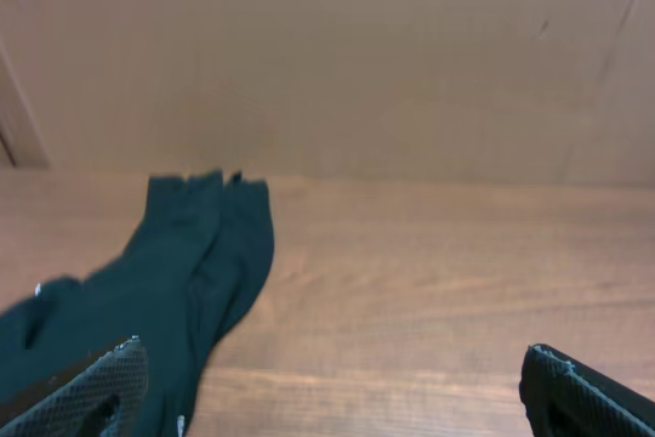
Measured at the fingertips, my distance to the black garment near (172, 293) is 28.2 centimeters.
